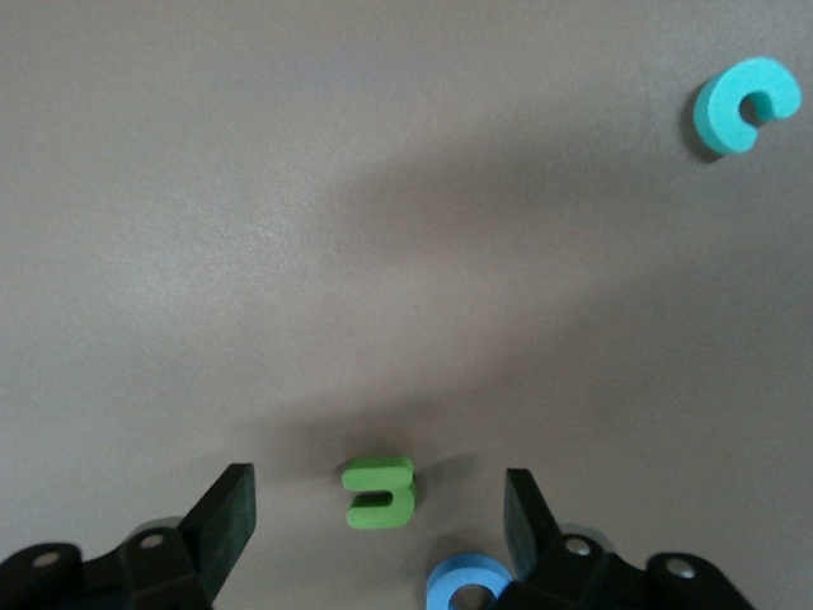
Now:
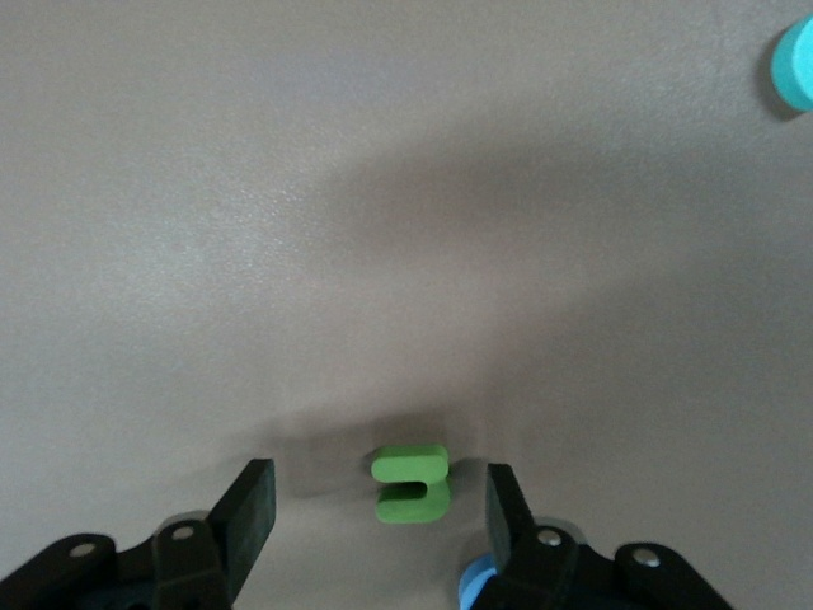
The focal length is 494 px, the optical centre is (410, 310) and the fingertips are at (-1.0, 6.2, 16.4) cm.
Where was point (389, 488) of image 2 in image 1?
[358, 496]
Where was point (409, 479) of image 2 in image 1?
[376, 489]
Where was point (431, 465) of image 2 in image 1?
[396, 476]
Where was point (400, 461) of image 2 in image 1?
[368, 472]
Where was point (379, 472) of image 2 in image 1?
[348, 482]
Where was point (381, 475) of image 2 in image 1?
[350, 485]
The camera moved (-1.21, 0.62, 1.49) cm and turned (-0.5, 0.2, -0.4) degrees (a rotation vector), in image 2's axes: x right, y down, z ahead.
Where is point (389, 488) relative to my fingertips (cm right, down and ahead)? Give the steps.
In image 1: (358, 496)
Lens distortion: small
With the camera's turn undone = (358, 496) rotated by (0.5, -0.2, 0.4) degrees = (355, 491)
Disparity in x = 355 − 389 = -34 px
Pixels from centre = 355 − 410 = -55 px
Depth = (focal length × move right − pixels from centre × move ahead) ÷ disparity = (494 × (-1.21) − (-55) × 1.49) ÷ (-34) = (-597.74 − (-81.95)) ÷ (-34) = -515.79 ÷ (-34) = 15.2 cm
Right of the camera = (x − centre x) × depth ÷ focal length = (389 − 410) × 15.2 ÷ 494 = -0.6 cm
Down from the camera = (y − centre y) × depth ÷ focal length = (488 − 310) × 15.2 ÷ 494 = 5.5 cm
From the fingertips = (right, down, depth) − fingertips = (-0.6, 5.5, 15.2) − (-1.0, 6.2, 16.4) = (0.4, -0.7, -1.2) cm
Between the fingers? yes
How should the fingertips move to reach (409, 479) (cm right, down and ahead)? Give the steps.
In image 1: (376, 489)
Lens distortion: small
With the camera's turn undone = (376, 489) rotated by (0.5, -0.2, 0.4) degrees = (373, 484)
Disparity in x = 373 − 409 = -36 px
Pixels from centre = 373 − 410 = -37 px
Depth = (focal length × move right − pixels from centre × move ahead) ÷ disparity = (494 × (-1.21) − (-37) × 1.49) ÷ (-36) = (-597.74 − (-55.13)) ÷ (-36) = -542.61 ÷ (-36) = 15.1 cm
Right of the camera = (x − centre x) × depth ÷ focal length = (409 − 410) × 15.1 ÷ 494 = 0.0 cm
Down from the camera = (y − centre y) × depth ÷ focal length = (479 − 310) × 15.1 ÷ 494 = 5.2 cm
From the fingertips = (right, down, depth) − fingertips = (0.0, 5.2, 15.1) − (-1.0, 6.2, 16.4) = (1.0, -1.0, -1.3) cm
Between the fingers? maybe
